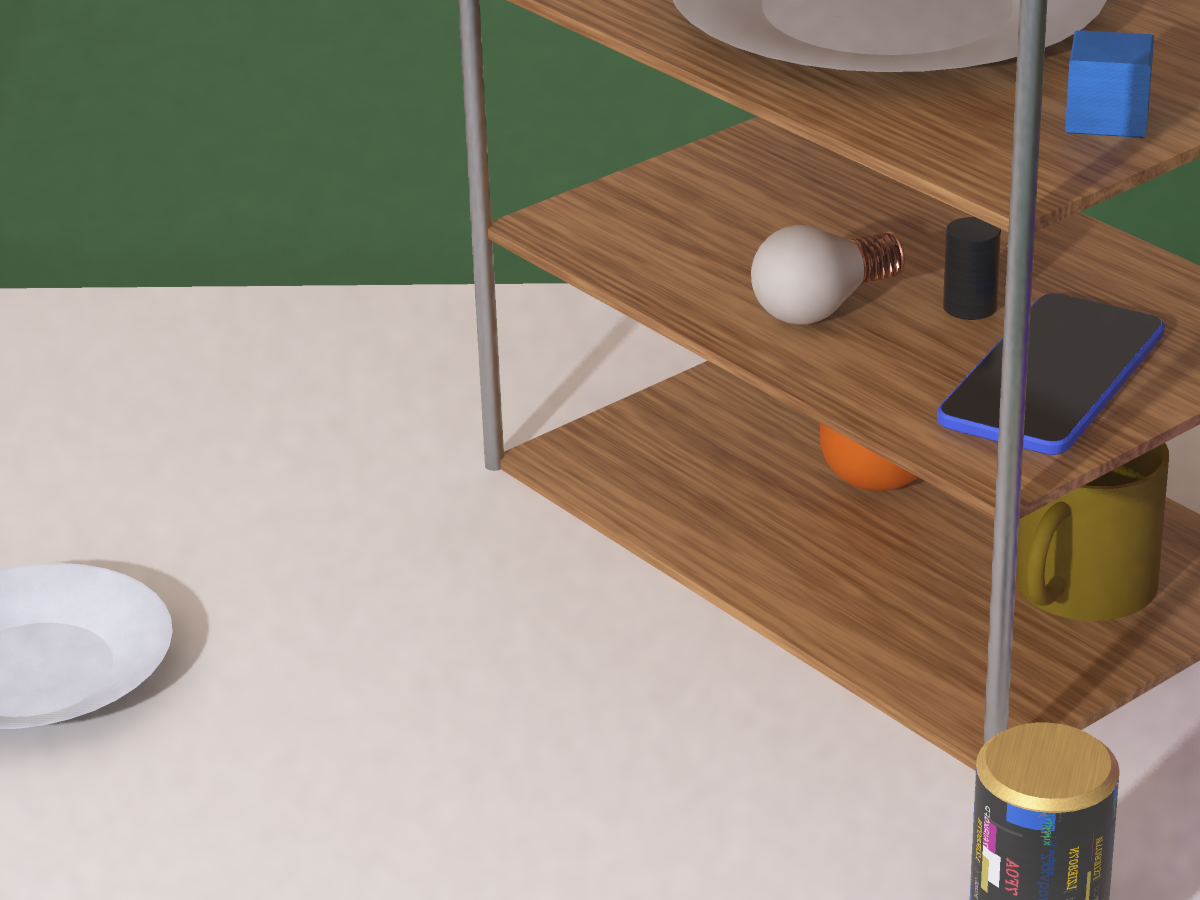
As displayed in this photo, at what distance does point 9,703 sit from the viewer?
5.353 ft

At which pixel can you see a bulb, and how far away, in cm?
(819, 270), 160.2 cm

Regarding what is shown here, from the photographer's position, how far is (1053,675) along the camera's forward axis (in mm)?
1621

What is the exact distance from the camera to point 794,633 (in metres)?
1.662

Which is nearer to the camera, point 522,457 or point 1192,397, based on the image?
point 1192,397

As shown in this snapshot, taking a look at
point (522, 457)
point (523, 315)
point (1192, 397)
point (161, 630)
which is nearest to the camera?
point (1192, 397)

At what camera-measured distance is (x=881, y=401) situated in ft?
5.126

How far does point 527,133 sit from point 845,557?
2580 mm

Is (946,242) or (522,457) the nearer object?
(946,242)

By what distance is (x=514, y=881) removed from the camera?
4.906 ft

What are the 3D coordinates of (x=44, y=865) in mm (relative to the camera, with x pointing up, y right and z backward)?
(-214, -286, -1517)

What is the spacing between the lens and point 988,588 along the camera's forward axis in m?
1.695

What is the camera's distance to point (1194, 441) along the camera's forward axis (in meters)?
1.839

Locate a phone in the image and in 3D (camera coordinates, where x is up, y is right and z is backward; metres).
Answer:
(1059,372), at (0.041, 0.244, -1.567)

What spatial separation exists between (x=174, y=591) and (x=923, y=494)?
0.452 metres

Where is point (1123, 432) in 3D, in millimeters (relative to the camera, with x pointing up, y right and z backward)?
(9, 271, -1529)

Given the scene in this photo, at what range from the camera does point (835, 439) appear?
1.760 m

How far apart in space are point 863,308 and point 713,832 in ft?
1.039

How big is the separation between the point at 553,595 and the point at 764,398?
24.6cm
